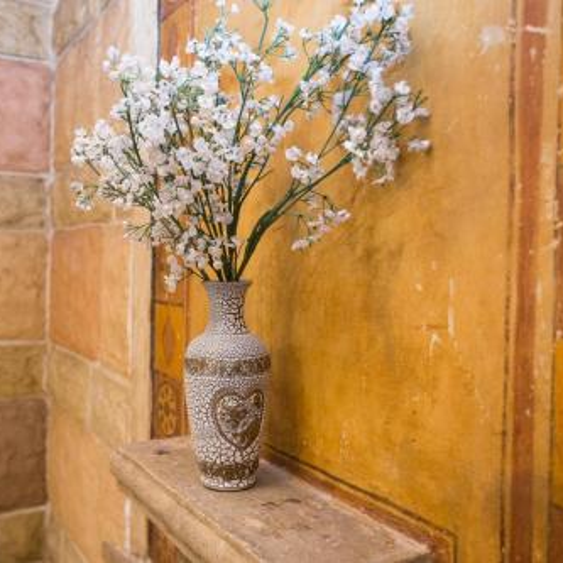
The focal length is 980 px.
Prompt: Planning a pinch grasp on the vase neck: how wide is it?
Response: around 1.6 inches

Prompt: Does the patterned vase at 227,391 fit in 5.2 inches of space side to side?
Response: yes

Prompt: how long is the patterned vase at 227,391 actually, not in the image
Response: around 9.6 inches

